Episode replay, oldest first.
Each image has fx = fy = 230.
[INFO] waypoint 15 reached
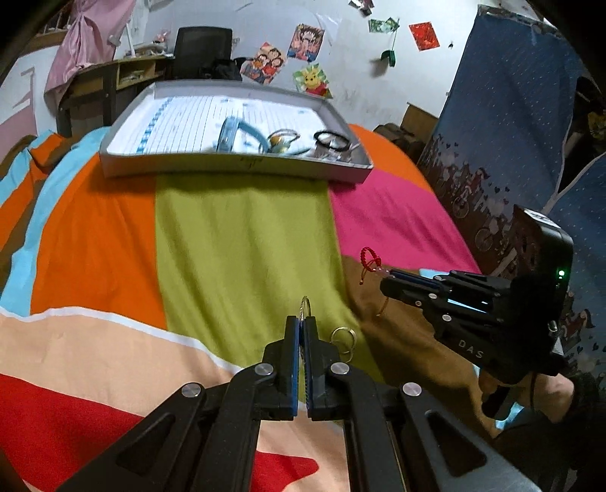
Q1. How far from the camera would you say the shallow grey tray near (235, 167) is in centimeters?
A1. about 23.4 centimetres

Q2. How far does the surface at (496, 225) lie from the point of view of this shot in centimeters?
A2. about 68.6 centimetres

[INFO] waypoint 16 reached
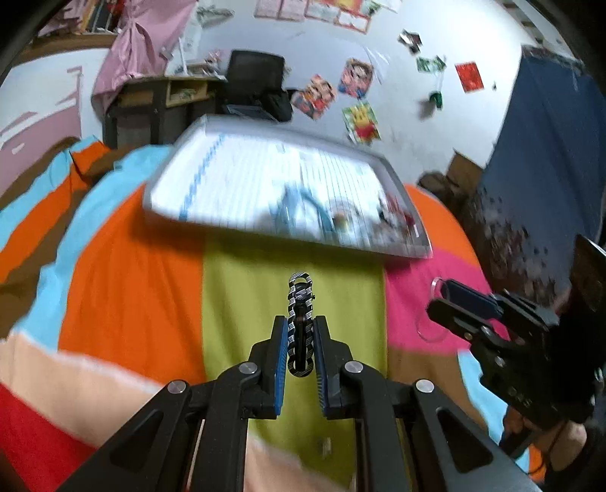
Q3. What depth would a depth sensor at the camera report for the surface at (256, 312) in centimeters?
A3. about 22.2 centimetres

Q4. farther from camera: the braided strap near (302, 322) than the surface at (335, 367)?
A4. yep

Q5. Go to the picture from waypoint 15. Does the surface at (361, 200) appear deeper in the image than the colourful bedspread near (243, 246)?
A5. yep

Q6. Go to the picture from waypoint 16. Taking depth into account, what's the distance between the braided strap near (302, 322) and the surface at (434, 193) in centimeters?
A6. about 137.3 centimetres

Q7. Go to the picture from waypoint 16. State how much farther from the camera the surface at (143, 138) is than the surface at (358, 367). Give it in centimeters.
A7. about 72.5 centimetres

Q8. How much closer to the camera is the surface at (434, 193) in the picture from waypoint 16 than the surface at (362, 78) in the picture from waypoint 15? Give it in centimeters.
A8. 45.1 centimetres

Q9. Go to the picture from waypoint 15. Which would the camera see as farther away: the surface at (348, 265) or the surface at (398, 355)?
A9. the surface at (348, 265)

